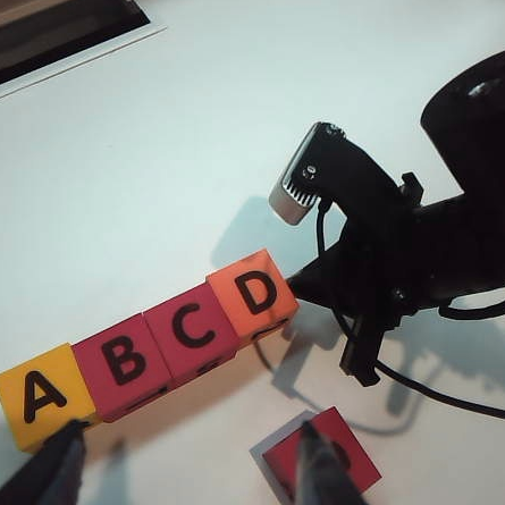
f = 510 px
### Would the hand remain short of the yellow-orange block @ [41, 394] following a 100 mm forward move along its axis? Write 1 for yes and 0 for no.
1

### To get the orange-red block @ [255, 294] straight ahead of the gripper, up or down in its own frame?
down

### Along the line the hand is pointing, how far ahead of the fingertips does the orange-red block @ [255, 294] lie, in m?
~0.235 m

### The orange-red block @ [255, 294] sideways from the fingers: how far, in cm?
right by 1.8 cm

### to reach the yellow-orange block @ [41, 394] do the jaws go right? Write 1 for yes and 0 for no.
0

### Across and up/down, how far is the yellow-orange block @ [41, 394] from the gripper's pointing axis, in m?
left by 0.118 m and down by 0.168 m

